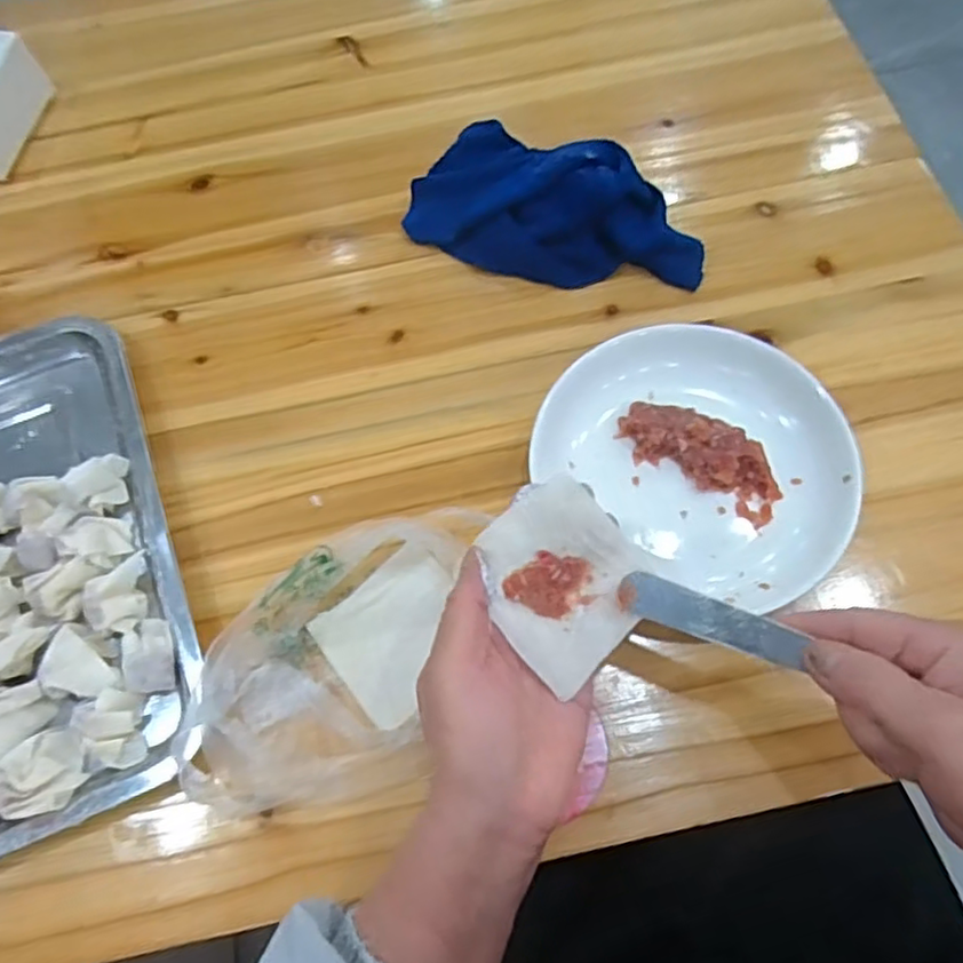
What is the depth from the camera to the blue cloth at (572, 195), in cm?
49.6
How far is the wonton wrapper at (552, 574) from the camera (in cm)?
33.8
